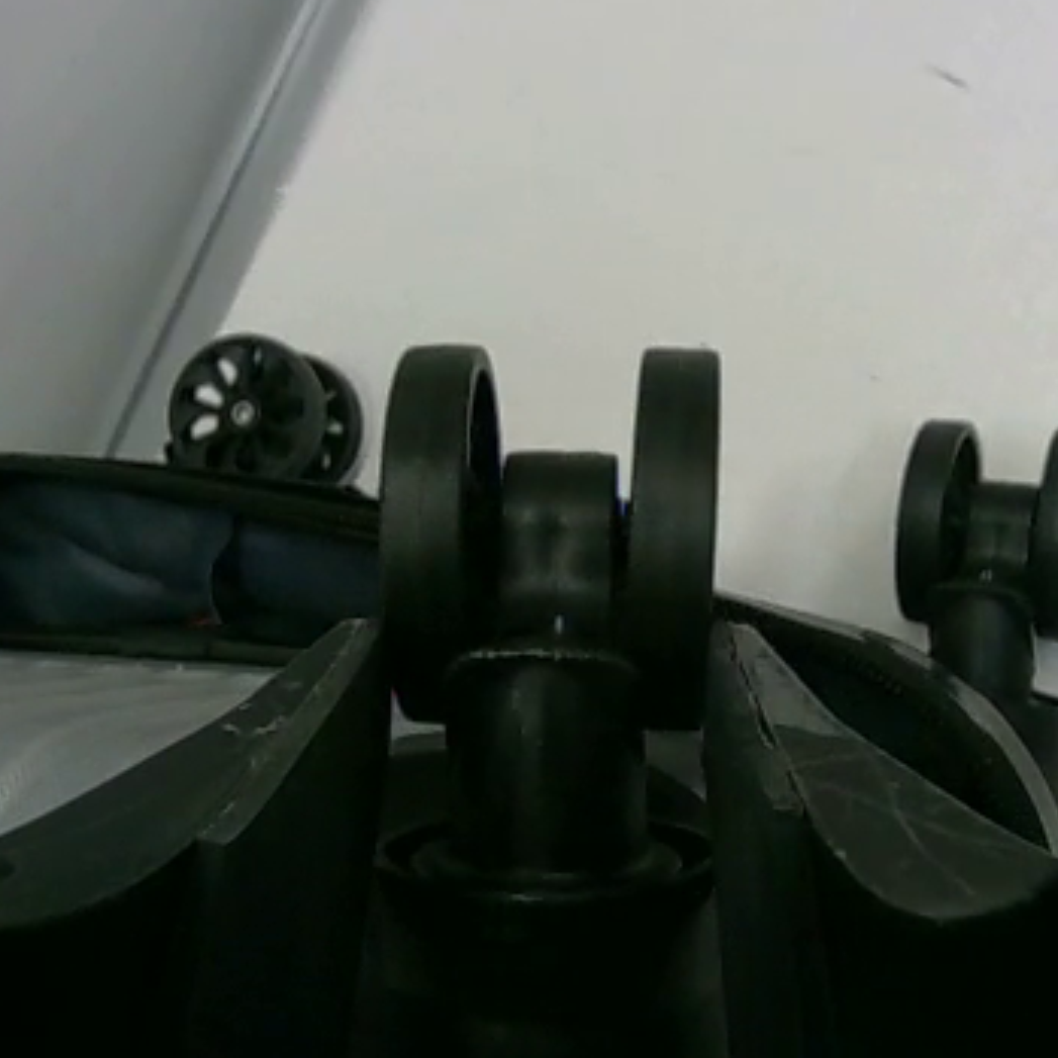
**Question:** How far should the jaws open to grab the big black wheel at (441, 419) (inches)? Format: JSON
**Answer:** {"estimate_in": 0.6}

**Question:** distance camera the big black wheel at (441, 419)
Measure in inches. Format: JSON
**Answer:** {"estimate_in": 5.7}

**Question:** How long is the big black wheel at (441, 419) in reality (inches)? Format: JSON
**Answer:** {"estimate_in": 1.8}

